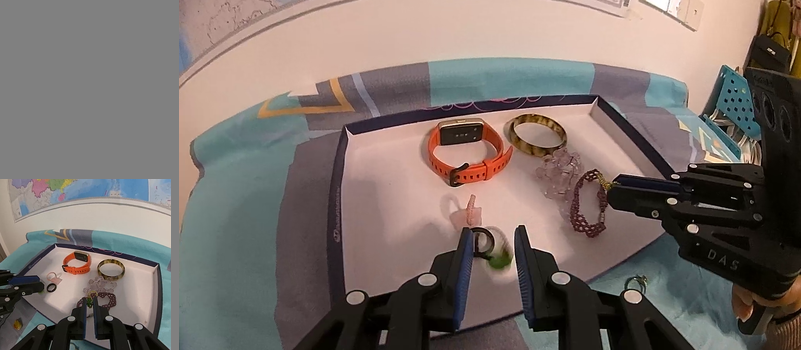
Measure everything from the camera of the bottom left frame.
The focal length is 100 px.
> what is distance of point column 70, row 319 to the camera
Depth: 7.3 cm.
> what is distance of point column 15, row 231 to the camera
Depth: 60.1 cm.
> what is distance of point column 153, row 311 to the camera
Depth: 11.4 cm.
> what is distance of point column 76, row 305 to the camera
Depth: 15.4 cm.
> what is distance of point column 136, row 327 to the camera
Depth: 5.6 cm.
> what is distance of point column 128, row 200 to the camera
Depth: 19.6 cm.
